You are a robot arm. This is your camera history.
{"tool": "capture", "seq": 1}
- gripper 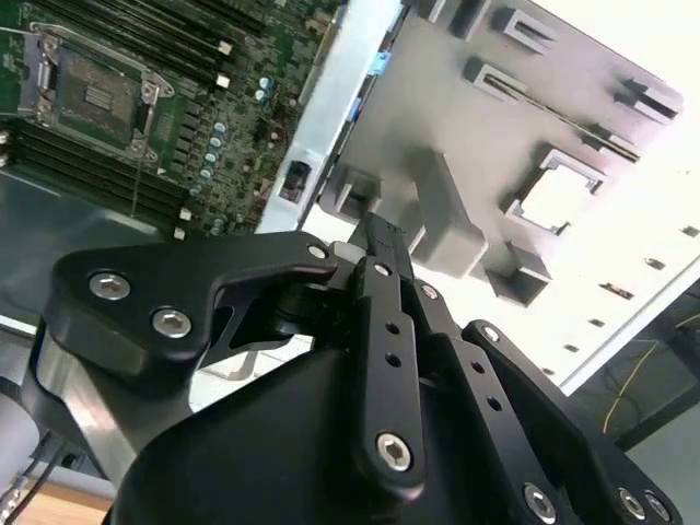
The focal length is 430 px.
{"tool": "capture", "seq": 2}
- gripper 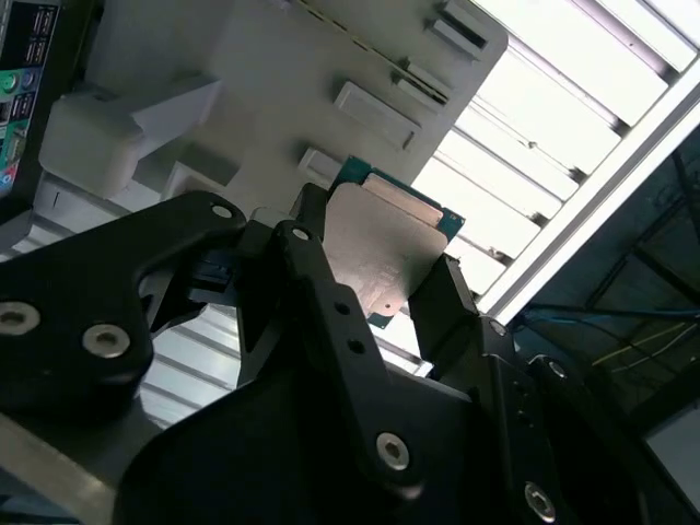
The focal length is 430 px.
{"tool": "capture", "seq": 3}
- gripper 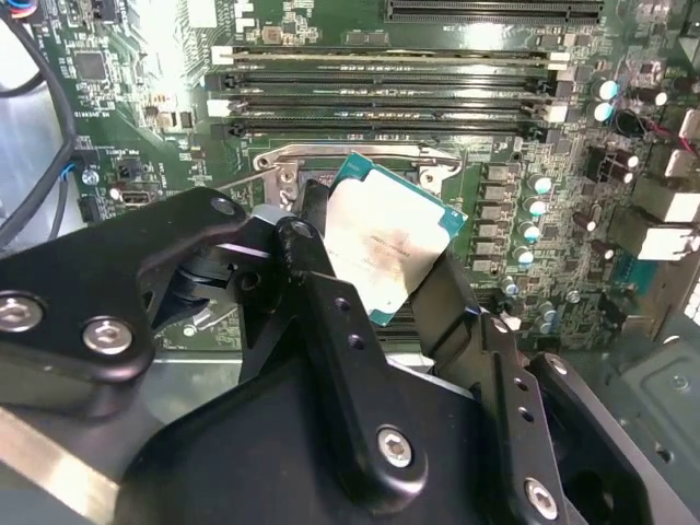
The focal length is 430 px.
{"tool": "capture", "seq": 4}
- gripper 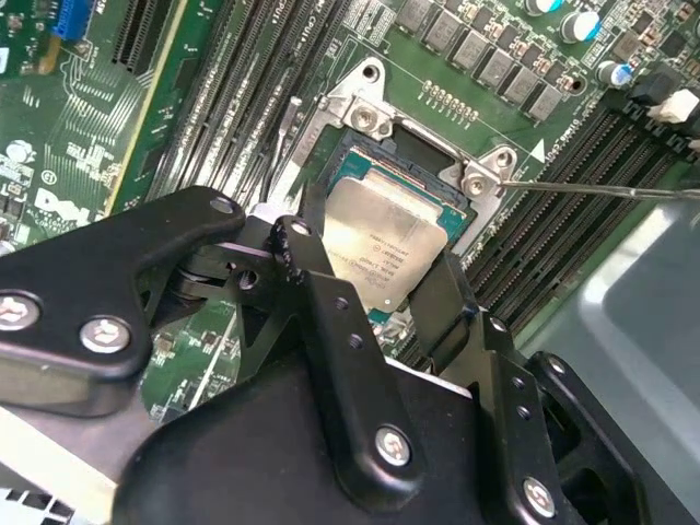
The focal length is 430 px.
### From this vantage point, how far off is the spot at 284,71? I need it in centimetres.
Roughly 14.1 centimetres.

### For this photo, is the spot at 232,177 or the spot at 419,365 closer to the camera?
It's the spot at 232,177.

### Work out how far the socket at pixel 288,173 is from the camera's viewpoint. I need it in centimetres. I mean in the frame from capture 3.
The socket at pixel 288,173 sits about 21.5 centimetres away.

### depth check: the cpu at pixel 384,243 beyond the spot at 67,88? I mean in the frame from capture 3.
No

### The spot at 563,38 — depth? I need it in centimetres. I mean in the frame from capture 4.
Estimated at 13.7 centimetres.

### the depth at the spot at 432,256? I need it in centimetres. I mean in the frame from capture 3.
Looks like 14.7 centimetres.

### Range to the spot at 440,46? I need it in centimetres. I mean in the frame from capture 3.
Close to 19.3 centimetres.

